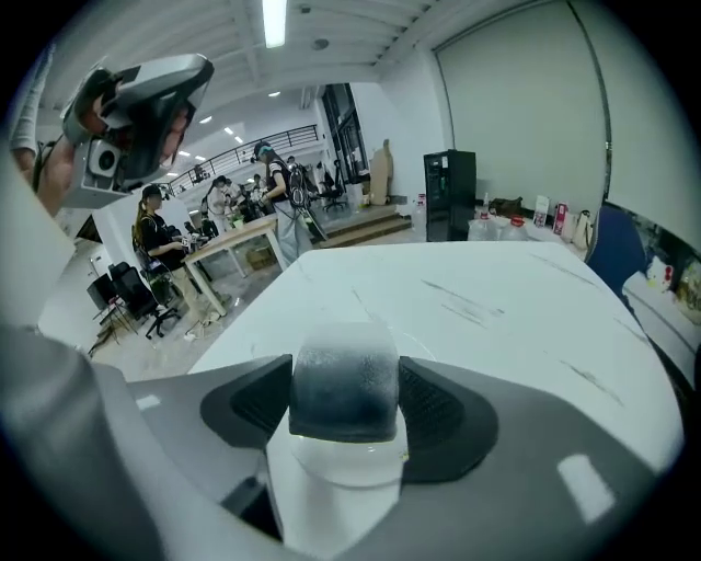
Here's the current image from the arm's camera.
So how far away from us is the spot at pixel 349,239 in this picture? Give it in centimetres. About 258.7 centimetres from the camera.
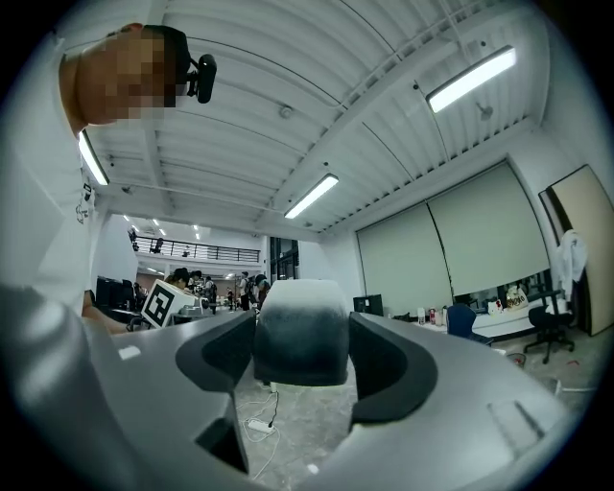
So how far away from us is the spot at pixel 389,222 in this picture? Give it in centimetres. About 301.4 centimetres from the camera.
